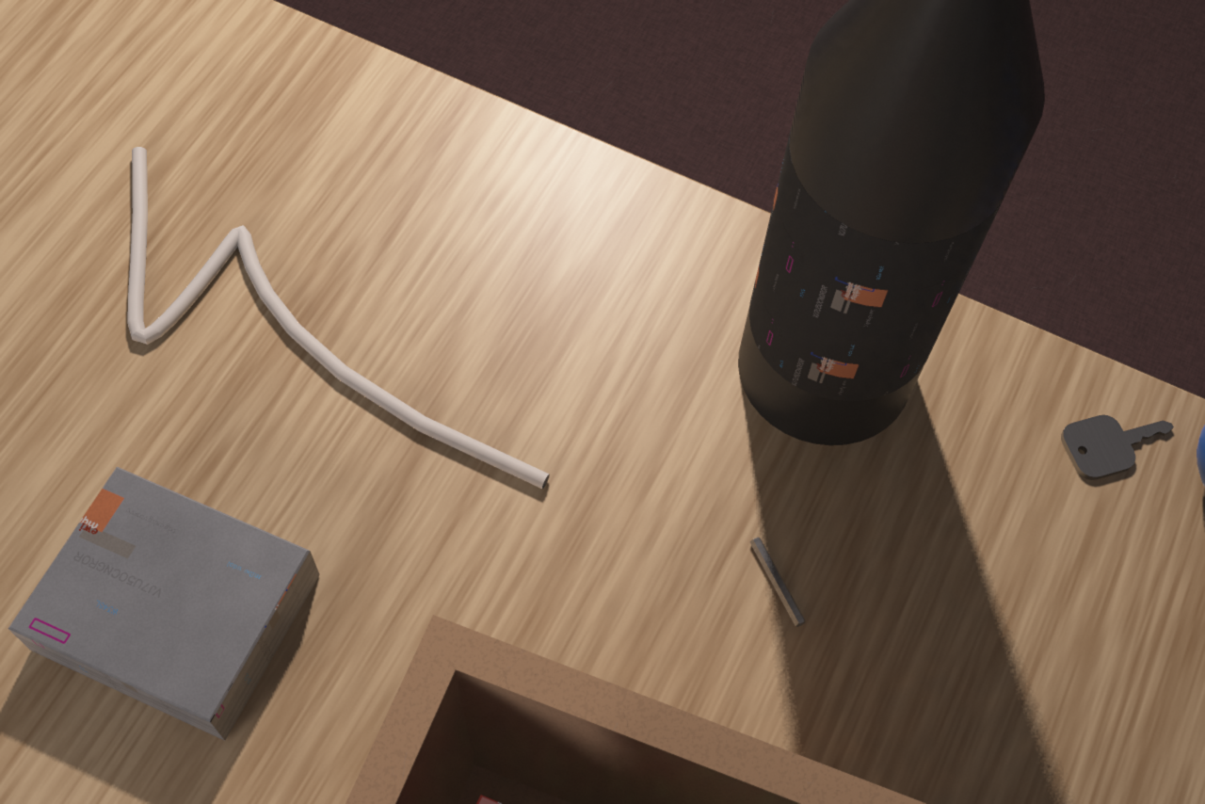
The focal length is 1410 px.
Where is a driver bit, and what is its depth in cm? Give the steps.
Location: (778, 582)
Endpoints: (754, 538), (801, 624)
Apparent size = sqrt((801 - 754)^2 + (624 - 538)^2) = 98 px
Real size ≈ 3.9 cm
Distance = focal length * real size / apparent size = 1410 * 3.9 / 98 = 56.1 cm
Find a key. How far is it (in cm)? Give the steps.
Location: (1105, 444)
Endpoints: (1113, 418), (1127, 469)
Apparent size = sqrt((1127 - 1113)^2 + (469 - 418)^2) = 53 px
Real size ≈ 2.3 cm
Distance = focal length * real size / apparent size = 1410 * 2.3 / 53 = 61.2 cm
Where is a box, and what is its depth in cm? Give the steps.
Location: (168, 602)
Endpoints: (61, 549), (276, 649)
Apparent size = sqrt((276 - 61)^2 + (649 - 549)^2) = 237 px
Real size ≈ 8.9 cm
Distance = focal length * real size / apparent size = 1410 * 8.9 / 237 = 52.9 cm
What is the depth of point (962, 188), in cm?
43.8
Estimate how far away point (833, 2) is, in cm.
193.6
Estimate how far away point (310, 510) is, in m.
0.572
